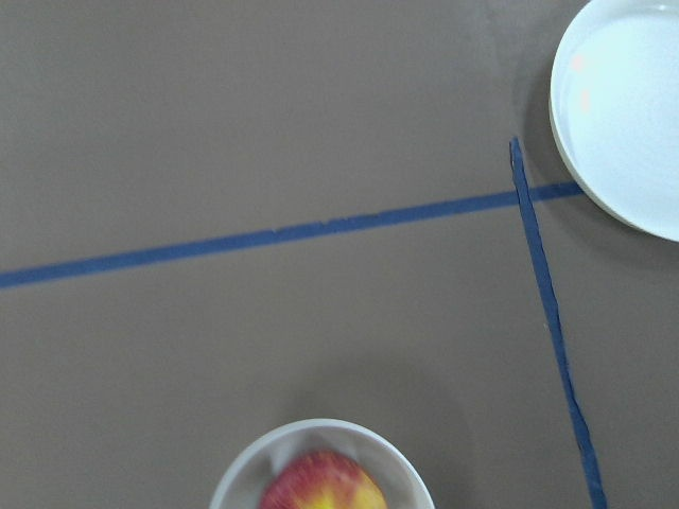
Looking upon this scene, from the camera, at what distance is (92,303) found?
0.31 meters

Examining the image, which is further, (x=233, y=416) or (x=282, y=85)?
(x=282, y=85)

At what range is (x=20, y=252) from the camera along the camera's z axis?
31.2 centimetres

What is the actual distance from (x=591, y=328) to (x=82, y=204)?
33.7 cm

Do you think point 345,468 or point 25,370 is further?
point 25,370

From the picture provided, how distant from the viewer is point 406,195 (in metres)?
0.33

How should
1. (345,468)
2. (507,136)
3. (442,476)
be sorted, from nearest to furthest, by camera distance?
(345,468), (442,476), (507,136)

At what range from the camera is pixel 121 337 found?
0.31 m

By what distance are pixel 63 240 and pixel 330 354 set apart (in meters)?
0.18

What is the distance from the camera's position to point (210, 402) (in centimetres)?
30.2

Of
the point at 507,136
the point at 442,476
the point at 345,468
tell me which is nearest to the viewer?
the point at 345,468

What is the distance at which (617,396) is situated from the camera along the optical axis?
1.016 ft

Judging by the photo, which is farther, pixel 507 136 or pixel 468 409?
pixel 507 136

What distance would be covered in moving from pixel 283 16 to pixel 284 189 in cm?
12.4

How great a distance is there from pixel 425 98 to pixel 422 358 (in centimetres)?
17.5

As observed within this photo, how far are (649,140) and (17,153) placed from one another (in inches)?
16.56

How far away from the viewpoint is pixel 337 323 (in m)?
0.31

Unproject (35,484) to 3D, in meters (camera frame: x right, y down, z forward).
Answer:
(-0.181, 0.135, 0.292)

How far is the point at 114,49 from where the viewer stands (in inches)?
13.16

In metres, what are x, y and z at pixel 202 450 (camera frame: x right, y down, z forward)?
(-0.083, 0.116, 0.298)

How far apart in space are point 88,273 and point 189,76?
0.14 m

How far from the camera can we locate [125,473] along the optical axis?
294 mm

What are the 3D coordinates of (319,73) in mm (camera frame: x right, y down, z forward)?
(-14, -125, 337)
